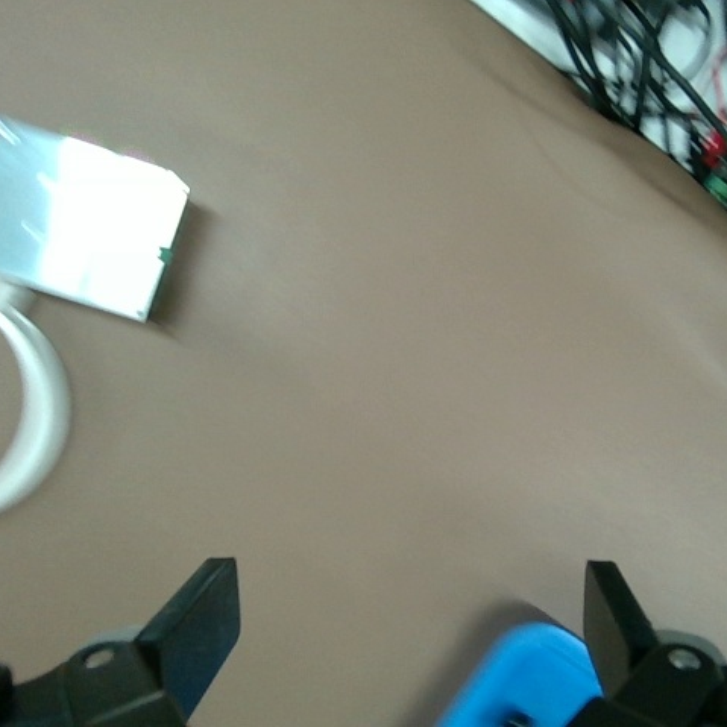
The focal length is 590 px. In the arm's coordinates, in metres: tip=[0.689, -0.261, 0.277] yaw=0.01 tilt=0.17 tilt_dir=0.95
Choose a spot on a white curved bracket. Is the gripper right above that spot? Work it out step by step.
White curved bracket: pixel (34, 453)
Where the gripper would land: (398, 471)
Offset right in the picture: about -0.249 m
Offset up in the picture: about 0.022 m
Picture right, in the arm's axes = (cos(yaw), sin(yaw)) = (cos(0.01), sin(0.01)) = (1.000, 0.010)
Picture up, in the arm's axes = (-sin(yaw), cos(yaw)) = (-0.010, 1.000)
Move = offset right * picture right + offset up * picture up = -0.249 * (1.000, 0.010) + 0.022 * (-0.010, 1.000) = (-0.249, 0.020) m
New position = tip + move = (0.689, -0.261) + (-0.249, 0.020) = (0.440, -0.241) m
Length of the move = sqrt((-0.249)^2 + 0.020^2) = 0.250 m
Lined up (within 0.02 m)? 0.250 >= 0.02, so no
